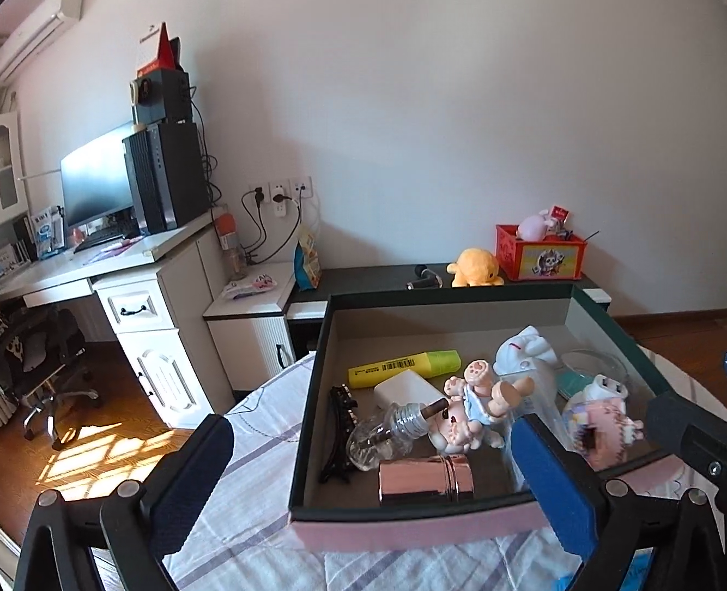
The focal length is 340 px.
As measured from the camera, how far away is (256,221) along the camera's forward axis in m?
1.289

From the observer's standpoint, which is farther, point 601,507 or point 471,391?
point 471,391

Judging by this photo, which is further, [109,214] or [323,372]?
[109,214]

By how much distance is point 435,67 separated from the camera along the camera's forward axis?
40.60 inches

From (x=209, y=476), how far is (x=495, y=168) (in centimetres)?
136.6

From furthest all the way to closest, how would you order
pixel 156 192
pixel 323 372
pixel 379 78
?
1. pixel 379 78
2. pixel 156 192
3. pixel 323 372

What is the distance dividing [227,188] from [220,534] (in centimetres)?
131.6

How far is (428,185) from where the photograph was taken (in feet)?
4.056

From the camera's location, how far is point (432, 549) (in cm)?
15.8

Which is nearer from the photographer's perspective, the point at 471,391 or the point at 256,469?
the point at 471,391

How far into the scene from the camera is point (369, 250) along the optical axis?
53.48 inches

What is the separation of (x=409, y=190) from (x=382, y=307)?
3.300 feet

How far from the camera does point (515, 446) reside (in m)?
0.098

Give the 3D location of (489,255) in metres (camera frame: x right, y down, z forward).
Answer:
(0.424, -0.140, 1.073)

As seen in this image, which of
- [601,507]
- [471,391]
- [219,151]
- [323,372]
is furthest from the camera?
[219,151]

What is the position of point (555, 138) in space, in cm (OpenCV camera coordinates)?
(78.2, -66.5, 111.1)

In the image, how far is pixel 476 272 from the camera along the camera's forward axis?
3.518ft

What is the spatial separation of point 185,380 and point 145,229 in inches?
21.25

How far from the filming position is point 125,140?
818 mm

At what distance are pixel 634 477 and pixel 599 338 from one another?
0.174 meters

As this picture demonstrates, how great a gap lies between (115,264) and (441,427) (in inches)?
40.55

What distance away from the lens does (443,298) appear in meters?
0.343

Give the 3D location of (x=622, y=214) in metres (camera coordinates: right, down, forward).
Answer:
(1.225, -0.414, 1.219)
